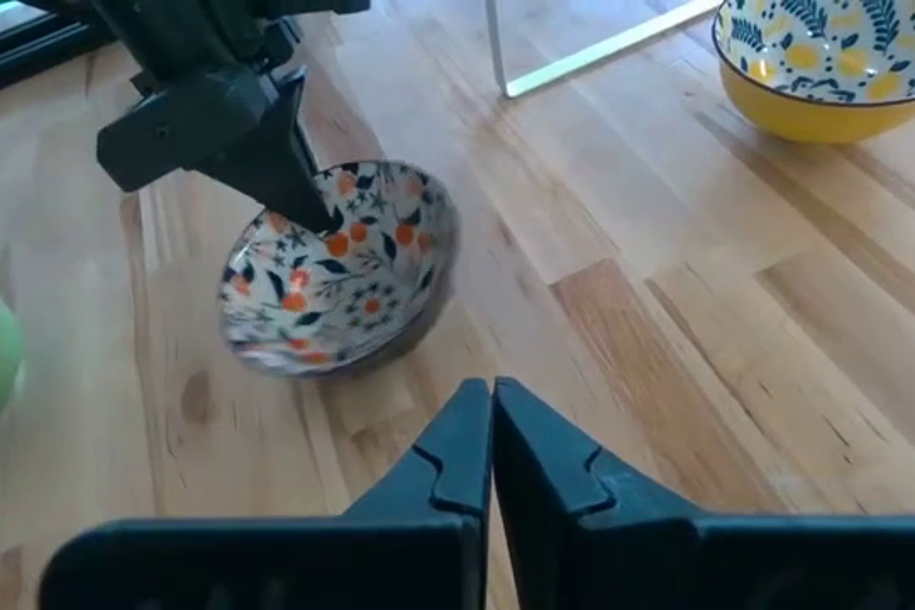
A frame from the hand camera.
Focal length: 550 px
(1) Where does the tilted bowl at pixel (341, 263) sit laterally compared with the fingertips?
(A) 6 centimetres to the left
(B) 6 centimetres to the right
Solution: A
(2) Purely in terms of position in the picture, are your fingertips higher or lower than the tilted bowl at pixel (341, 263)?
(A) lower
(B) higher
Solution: A
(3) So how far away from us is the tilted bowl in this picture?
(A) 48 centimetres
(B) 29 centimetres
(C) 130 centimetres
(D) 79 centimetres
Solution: B
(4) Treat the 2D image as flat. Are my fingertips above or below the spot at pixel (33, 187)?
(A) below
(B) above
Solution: A
